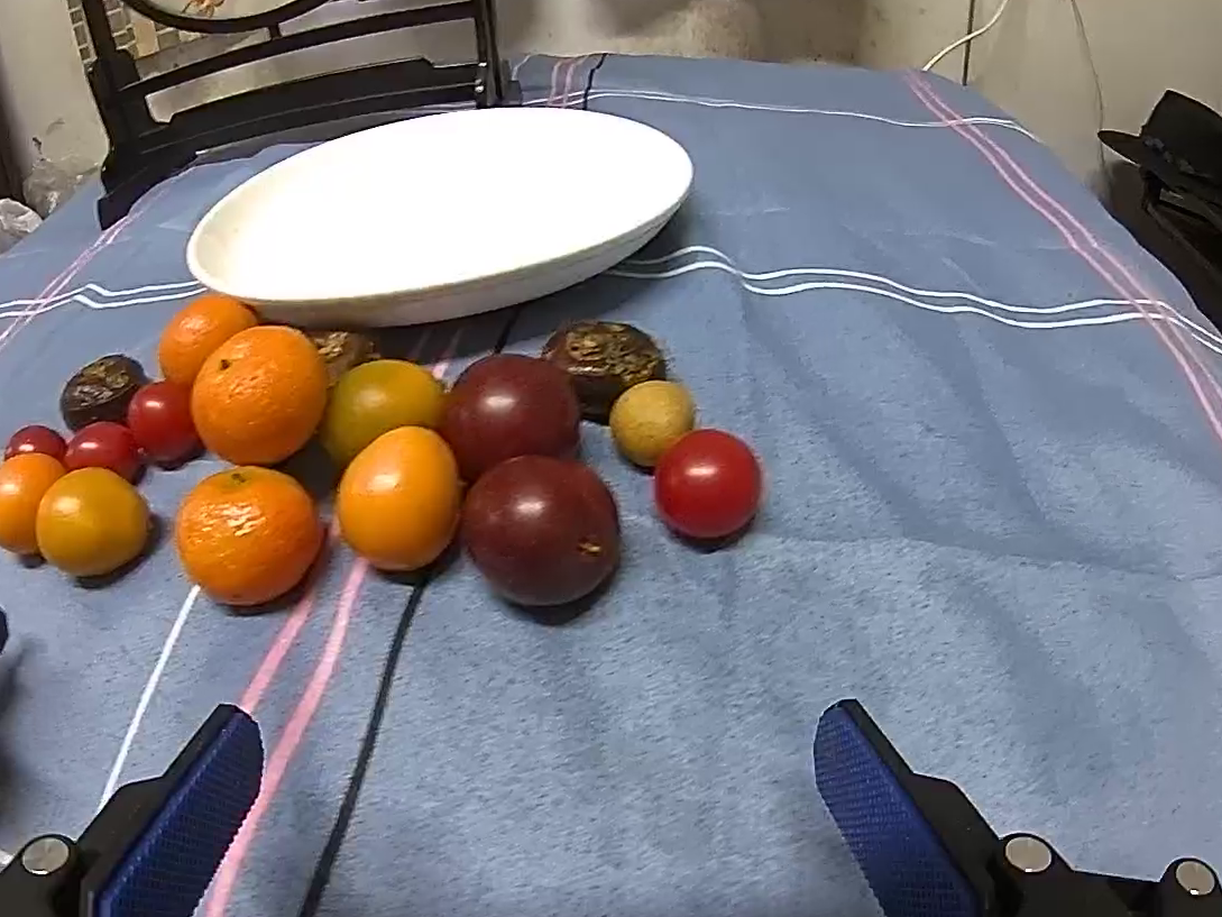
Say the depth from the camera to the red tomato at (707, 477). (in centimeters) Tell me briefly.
About 17.7 centimetres.

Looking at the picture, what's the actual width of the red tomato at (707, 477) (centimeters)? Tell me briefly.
2.9 centimetres or so.

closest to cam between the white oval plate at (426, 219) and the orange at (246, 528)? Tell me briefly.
The nearer one is the orange.

